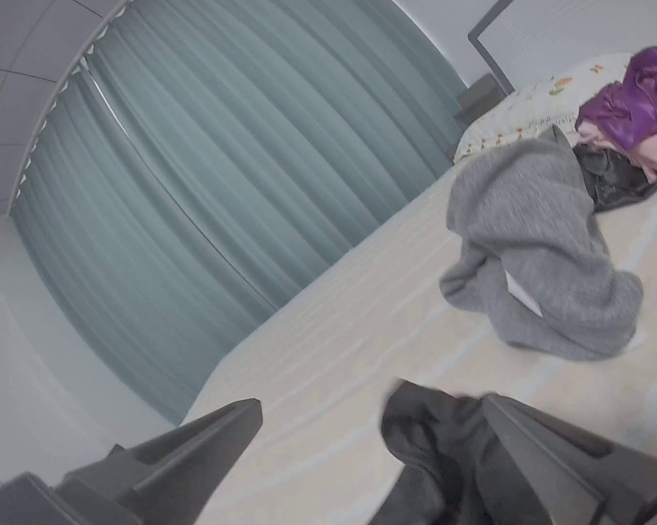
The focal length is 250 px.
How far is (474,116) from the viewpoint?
1.103 m

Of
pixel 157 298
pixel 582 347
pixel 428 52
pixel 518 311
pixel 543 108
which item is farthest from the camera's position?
pixel 157 298

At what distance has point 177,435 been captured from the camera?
2.25 inches

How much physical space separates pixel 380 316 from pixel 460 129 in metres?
1.403

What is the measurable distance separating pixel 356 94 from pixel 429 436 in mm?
1459

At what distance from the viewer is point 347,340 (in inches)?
15.41

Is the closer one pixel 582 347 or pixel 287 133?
pixel 582 347

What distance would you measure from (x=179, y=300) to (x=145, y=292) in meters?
0.280

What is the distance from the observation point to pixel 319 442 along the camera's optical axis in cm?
23.3

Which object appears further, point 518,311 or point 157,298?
point 157,298

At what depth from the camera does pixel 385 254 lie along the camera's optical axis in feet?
2.049

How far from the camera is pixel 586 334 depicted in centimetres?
9.1

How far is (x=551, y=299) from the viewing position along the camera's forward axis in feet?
0.368

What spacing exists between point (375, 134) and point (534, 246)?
4.220ft

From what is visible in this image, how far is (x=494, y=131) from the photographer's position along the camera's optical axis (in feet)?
2.129

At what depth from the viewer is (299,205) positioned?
4.381 ft

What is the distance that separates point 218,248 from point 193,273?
240mm

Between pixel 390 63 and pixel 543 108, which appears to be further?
pixel 390 63

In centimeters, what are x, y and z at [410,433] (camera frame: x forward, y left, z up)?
(13.0, -4.8, -10.8)

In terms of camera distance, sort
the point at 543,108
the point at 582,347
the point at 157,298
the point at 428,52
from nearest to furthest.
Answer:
the point at 582,347 → the point at 543,108 → the point at 428,52 → the point at 157,298

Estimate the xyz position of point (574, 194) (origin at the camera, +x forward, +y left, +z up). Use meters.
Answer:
(0.138, -0.193, 0.059)

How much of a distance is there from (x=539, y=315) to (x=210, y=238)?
1.524m

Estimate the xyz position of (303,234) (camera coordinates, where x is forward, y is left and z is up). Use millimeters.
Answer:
(1372, 137, 152)
